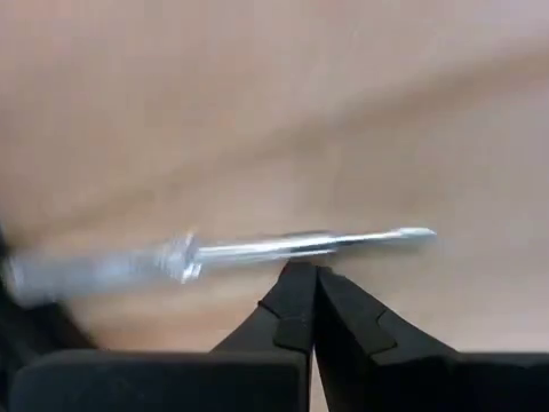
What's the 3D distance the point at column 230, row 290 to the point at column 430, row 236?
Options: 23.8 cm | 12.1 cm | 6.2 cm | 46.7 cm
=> 6.2 cm
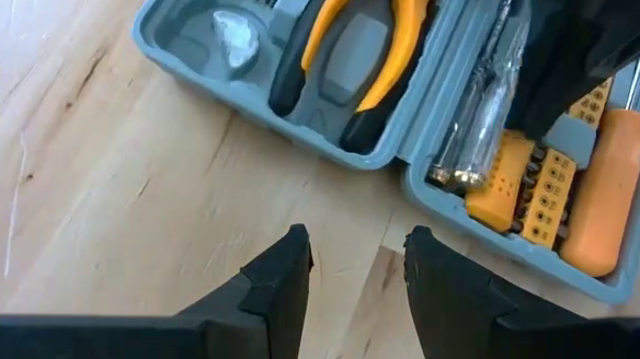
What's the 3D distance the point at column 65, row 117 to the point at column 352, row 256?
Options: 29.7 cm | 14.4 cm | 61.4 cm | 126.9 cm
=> 14.4 cm
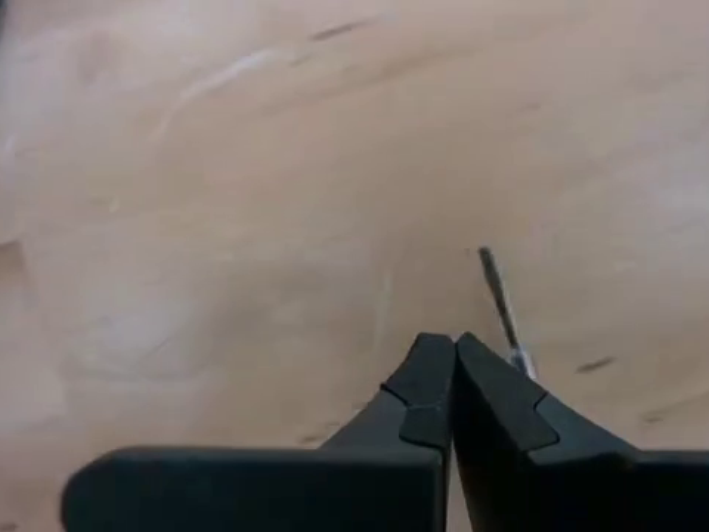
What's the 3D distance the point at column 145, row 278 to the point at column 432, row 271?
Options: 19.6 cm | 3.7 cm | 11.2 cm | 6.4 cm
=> 6.4 cm
